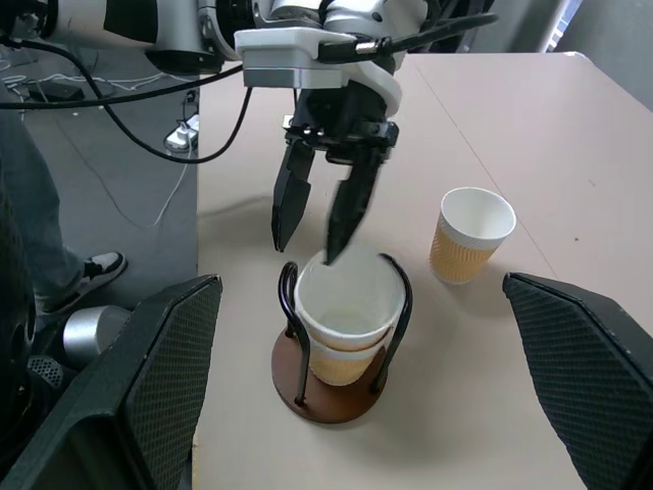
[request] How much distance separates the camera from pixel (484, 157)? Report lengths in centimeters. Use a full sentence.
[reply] Along the camera's viewing axis, pixel (484, 157) is 58.0 cm out.
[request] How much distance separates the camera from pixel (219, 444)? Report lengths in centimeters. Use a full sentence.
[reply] Along the camera's viewing axis, pixel (219, 444) is 31.7 cm out.
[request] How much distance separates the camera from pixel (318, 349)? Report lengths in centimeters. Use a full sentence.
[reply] Along the camera's viewing axis, pixel (318, 349) is 28.2 cm out.
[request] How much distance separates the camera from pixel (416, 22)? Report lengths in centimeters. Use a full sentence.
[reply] Along the camera's viewing axis, pixel (416, 22) is 27.1 cm out.
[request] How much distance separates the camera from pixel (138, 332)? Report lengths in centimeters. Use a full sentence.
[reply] Along the camera's viewing axis, pixel (138, 332) is 7.1 cm out.
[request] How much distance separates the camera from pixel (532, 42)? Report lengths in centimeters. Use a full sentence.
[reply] Along the camera's viewing axis, pixel (532, 42) is 106.8 cm out.
